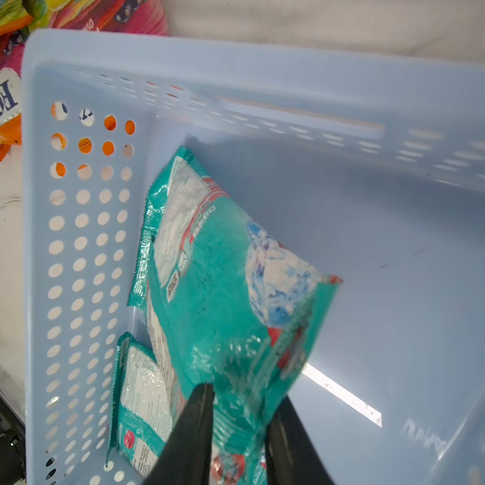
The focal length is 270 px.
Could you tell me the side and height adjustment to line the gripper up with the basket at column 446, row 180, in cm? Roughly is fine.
Right 10 centimetres, up 6 centimetres
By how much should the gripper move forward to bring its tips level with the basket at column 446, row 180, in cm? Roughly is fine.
~6 centimetres
